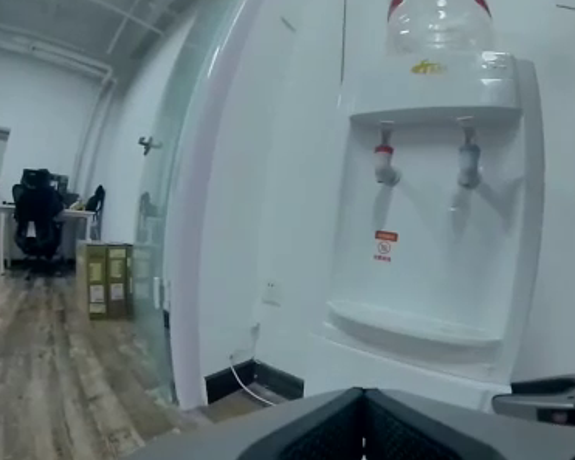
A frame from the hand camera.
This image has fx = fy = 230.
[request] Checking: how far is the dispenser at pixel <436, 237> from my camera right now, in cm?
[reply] About 26.4 centimeters.
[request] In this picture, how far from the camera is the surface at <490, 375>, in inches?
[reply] 6.6 inches or so.
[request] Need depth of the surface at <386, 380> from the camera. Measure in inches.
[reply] 9.8 inches, roughly.
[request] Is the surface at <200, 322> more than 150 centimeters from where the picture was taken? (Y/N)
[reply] N
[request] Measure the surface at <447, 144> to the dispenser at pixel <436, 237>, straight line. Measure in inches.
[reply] 5.1 inches or so.
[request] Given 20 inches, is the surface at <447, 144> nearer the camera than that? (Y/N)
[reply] Y
